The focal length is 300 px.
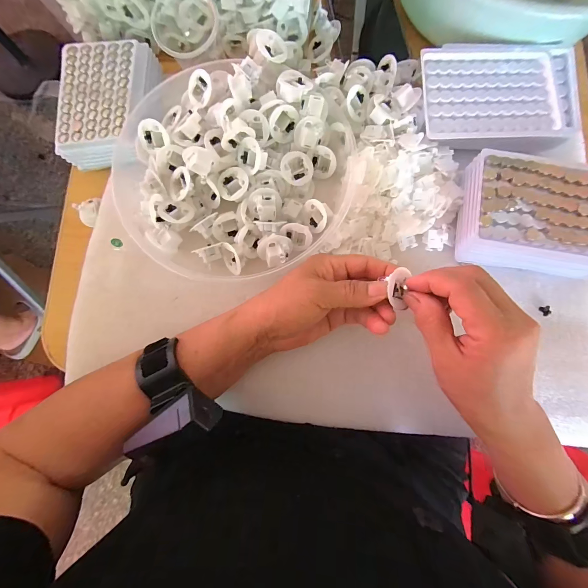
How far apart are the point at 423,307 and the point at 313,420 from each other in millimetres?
150

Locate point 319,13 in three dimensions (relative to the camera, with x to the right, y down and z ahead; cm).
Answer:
(3.0, -32.7, 34.4)

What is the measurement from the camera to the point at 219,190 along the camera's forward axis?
11.41 inches

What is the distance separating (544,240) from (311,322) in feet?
0.726

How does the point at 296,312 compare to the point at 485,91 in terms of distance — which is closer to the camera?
the point at 296,312

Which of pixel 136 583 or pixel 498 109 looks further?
pixel 498 109

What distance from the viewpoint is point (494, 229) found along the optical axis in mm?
269

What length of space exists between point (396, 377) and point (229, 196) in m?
0.236

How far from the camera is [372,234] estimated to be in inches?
11.85

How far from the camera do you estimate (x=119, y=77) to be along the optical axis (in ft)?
1.020

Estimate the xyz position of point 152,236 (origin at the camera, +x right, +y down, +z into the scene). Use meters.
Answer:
(-0.136, -0.055, 0.283)

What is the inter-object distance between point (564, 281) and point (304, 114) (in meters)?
0.308

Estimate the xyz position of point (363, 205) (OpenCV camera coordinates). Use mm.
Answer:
(69, -88, 292)

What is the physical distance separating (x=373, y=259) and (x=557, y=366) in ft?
0.669

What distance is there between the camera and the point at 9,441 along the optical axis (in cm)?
21.8

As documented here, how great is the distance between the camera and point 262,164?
0.942ft

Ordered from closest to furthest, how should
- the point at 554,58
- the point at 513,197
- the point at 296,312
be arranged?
the point at 296,312 → the point at 513,197 → the point at 554,58

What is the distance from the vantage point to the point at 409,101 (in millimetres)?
301

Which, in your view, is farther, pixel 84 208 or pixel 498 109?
pixel 84 208

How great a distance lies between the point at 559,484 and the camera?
20.6 cm

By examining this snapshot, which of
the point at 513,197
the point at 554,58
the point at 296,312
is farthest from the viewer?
the point at 554,58

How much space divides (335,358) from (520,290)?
7.68 inches

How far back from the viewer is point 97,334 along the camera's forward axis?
287mm
